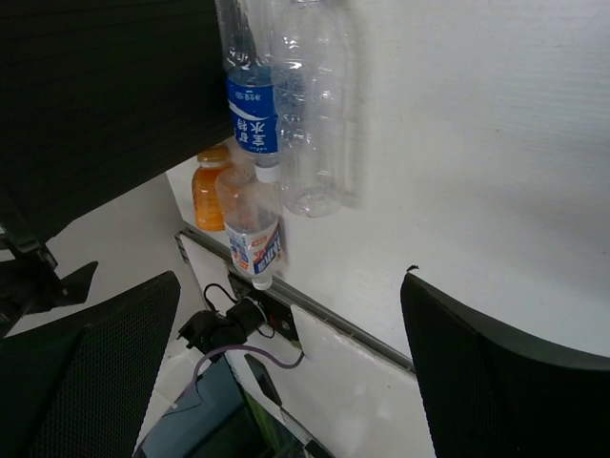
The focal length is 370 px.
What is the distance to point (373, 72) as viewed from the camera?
0.30 metres

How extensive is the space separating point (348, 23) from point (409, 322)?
10.08 inches

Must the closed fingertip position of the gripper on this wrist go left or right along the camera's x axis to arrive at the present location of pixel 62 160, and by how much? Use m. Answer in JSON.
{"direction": "left", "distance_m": 0.185}

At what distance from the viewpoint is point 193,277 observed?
39.20 inches

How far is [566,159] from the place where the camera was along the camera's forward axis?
0.23m

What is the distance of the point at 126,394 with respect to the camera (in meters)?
0.10

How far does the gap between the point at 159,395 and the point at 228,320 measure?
0.510 feet

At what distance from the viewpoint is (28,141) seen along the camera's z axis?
0.876ft

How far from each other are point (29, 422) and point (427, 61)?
0.29 metres

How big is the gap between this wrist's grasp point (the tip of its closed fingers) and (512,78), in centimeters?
19.5

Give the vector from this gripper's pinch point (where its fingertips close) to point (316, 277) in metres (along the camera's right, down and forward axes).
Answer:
(0.023, 0.044, 0.382)

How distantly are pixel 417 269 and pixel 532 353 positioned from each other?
0.31 metres

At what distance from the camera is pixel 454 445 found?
0.313 feet

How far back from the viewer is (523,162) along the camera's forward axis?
0.25 metres

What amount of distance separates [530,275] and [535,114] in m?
0.12

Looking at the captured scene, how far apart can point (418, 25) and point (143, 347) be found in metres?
0.26

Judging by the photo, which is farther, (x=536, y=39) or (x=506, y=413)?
(x=536, y=39)

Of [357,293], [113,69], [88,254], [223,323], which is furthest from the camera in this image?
[88,254]

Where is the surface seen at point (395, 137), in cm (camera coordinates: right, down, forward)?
(7.6, -8.2, 31.8)

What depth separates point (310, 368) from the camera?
710 millimetres

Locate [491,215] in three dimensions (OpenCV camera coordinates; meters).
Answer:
(0.144, -0.015, 0.287)

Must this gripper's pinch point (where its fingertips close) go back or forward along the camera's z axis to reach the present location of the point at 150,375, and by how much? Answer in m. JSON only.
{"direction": "back", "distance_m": 0.027}

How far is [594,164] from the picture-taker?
22.2 cm

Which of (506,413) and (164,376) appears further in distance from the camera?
(164,376)

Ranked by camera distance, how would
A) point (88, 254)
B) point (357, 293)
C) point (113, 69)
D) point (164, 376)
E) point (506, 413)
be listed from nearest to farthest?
point (506, 413) → point (113, 69) → point (357, 293) → point (164, 376) → point (88, 254)

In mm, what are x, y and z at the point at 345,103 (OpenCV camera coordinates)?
(36, -119, 338)

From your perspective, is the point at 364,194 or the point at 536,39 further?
the point at 364,194
